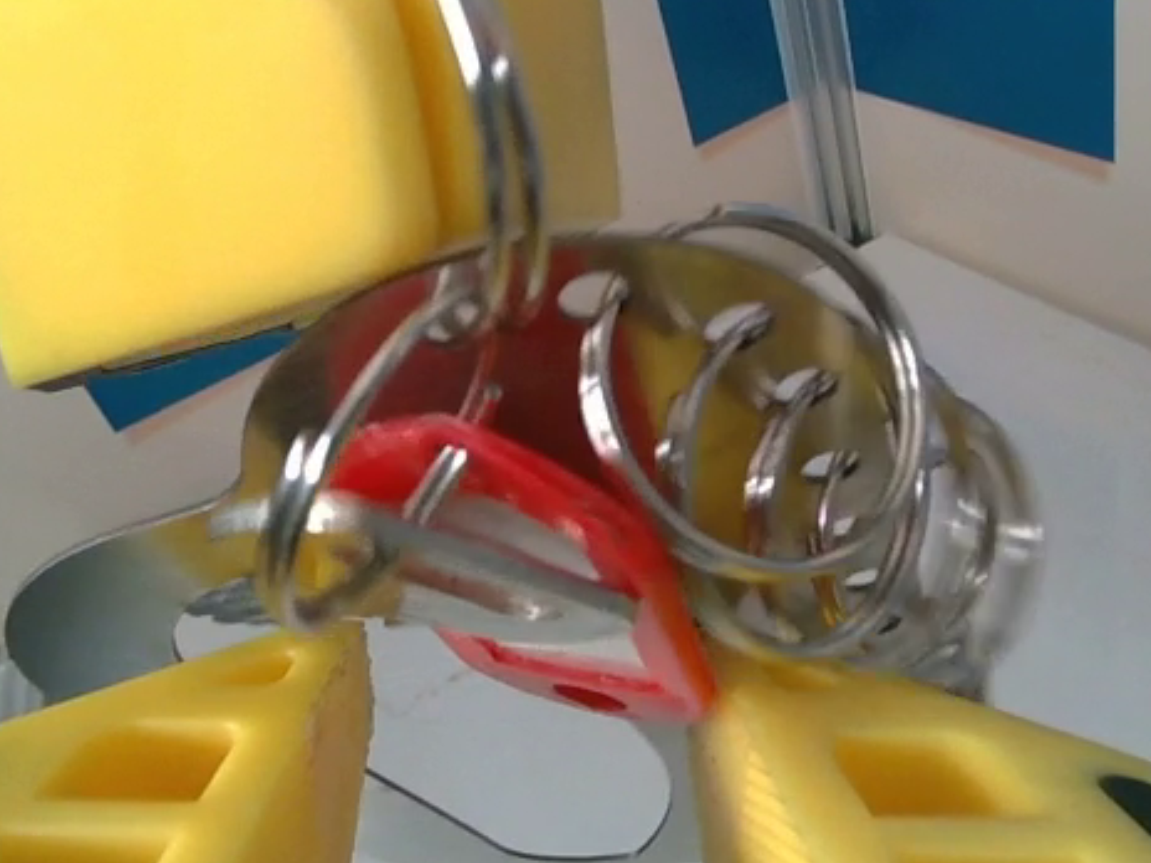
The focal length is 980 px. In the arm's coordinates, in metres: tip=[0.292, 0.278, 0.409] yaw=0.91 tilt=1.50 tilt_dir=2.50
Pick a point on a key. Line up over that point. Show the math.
Key: pixel (544, 581)
Going straight down, the gripper lands at: (527, 668)
Gap right in the picture: about 0.009 m
Gap up in the picture: about -0.015 m (as if seen from straight overhead; perspective puts the point's pixel above the landing spot)
Picture right, in the arm's axes = (cos(yaw), sin(yaw)) = (cos(0.91), sin(0.91)) = (0.614, 0.790)
Picture up, in the arm's axes = (-sin(yaw), cos(yaw)) = (-0.790, 0.614)
Move = gap right * picture right + gap up * picture up = 0.009 * (0.614, 0.790) + (-0.015) * (-0.790, 0.614) = (0.017, -0.002) m
Target = tip + move = (0.292, 0.278) + (0.017, -0.002) = (0.309, 0.276) m
Distance to move = sqrt(0.017^2 + (-0.002)^2) = 0.017 m
Lined up before the move (within 0.02 m)? 0.017 < 0.02, so yes
